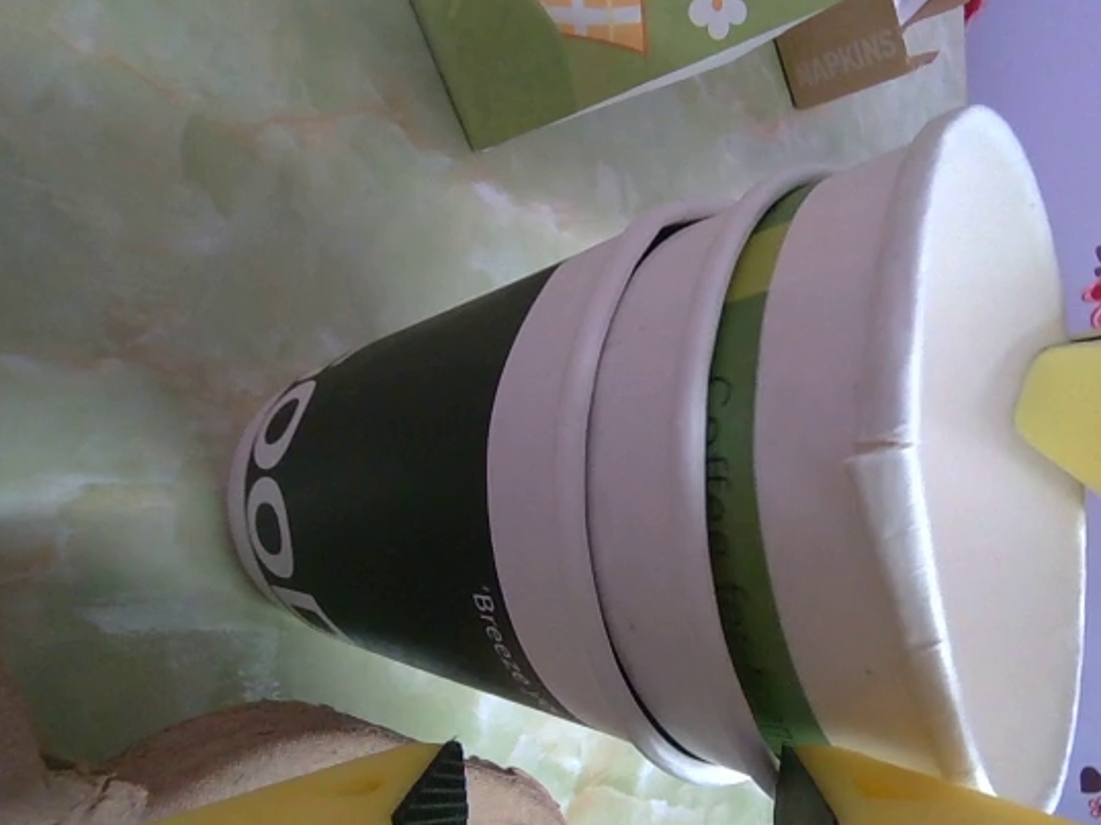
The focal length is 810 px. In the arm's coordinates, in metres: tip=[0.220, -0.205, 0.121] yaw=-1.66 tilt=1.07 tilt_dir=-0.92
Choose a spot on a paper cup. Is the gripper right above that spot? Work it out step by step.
Paper cup: pixel (647, 408)
Going straight down, the gripper lands at: (619, 731)
Gap right in the image ≈ -0.012 m, after correcting for the viewing angle (in raw pixels, the point is right of the landing spot)
Gap up in the image ≈ 0.035 m
Image right, in the arm's axes = (cos(yaw), sin(yaw)) = (cos(-1.66), sin(-1.66)) = (-0.089, -0.996)
Image up, in the arm's axes = (-sin(yaw), cos(yaw)) = (0.996, -0.089)
Move = gap right × image right + gap up × image up = -0.012 × (-0.089, -0.996) + 0.035 × (0.996, -0.089) = (0.036, 0.009) m
Target = tip + move = (0.220, -0.205) + (0.036, 0.009) = (0.256, -0.196) m
Length of the move = √(0.036² + 0.009²) = 0.037 m
Lined up (within 0.02 m)? 0.037 ≥ 0.02, so no
